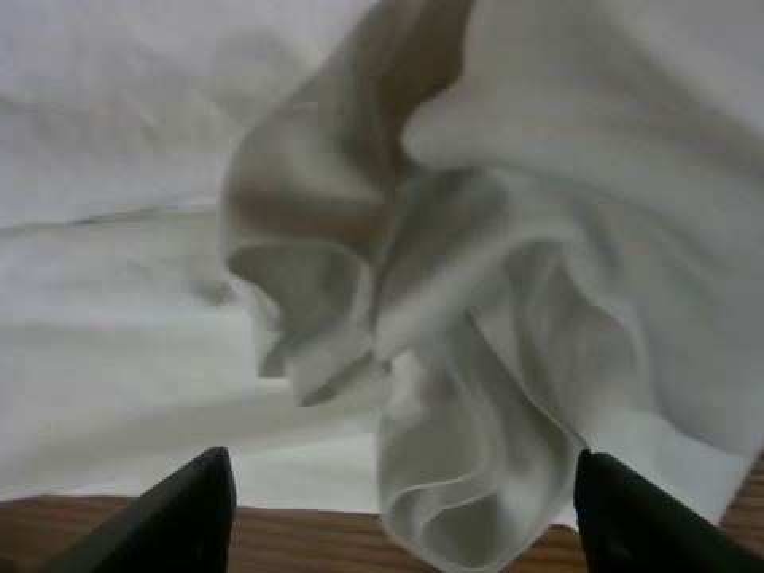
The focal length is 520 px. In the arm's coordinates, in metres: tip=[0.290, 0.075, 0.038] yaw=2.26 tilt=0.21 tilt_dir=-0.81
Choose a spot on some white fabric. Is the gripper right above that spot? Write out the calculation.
White fabric: at (570, 193)
Where the gripper would land: (449, 351)
Gap right in the picture ≈ 0.025 m
Gap up in the picture ≈ 0.041 m
Picture right, in the arm's axes = (cos(yaw), sin(yaw)) = (cos(2.26), sin(2.26)) = (-0.636, 0.772)
Picture up, in the arm's axes = (-sin(yaw), cos(yaw)) = (-0.772, -0.636)
Move = gap right × picture right + gap up × picture up = 0.025 × (-0.636, 0.772) + 0.041 × (-0.772, -0.636) = (-0.048, -0.007) m
Target = tip + move = (0.290, 0.075) + (-0.048, -0.007) = (0.242, 0.068) m
Length of the move = √((-0.048)² + (-0.007)²) = 0.049 m
Lined up (within 0.02 m)? 0.049 ≥ 0.02, so no
